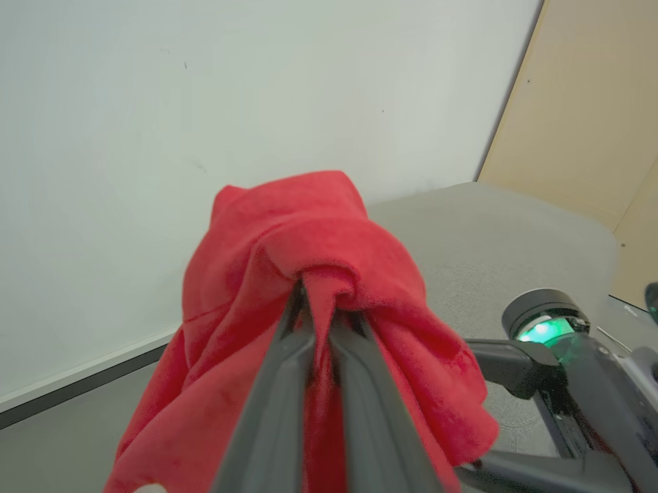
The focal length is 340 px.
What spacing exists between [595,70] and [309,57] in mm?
1186

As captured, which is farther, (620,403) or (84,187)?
(84,187)

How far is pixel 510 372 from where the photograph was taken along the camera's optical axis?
0.163 meters

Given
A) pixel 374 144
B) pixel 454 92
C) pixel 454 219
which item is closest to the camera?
pixel 454 219

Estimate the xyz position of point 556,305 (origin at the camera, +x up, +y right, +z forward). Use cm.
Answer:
(-3.5, 13.5, 20.3)

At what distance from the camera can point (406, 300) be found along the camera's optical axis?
0.316 feet

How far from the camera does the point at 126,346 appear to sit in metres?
0.658

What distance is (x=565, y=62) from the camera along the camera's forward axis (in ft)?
4.306

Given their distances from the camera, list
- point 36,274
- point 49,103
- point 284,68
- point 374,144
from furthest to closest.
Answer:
point 374,144 > point 284,68 > point 36,274 > point 49,103

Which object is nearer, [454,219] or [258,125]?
[258,125]

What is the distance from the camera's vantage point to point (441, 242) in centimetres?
70.3

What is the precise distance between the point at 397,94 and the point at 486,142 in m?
0.814

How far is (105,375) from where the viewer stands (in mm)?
642

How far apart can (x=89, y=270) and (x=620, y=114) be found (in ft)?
5.580

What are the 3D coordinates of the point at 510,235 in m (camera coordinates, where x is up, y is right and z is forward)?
(0.026, 0.424, 0.811)

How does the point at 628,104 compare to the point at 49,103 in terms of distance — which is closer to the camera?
the point at 49,103

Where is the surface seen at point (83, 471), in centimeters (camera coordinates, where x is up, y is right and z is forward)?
(-38.1, -41.4, 51.4)

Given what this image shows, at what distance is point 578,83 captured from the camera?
1302 mm

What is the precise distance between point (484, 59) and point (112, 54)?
121.6 cm

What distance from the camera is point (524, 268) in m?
0.662

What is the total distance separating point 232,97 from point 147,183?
8.59 inches

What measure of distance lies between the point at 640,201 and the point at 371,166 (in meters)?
1.060

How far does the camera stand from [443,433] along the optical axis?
0.094 meters
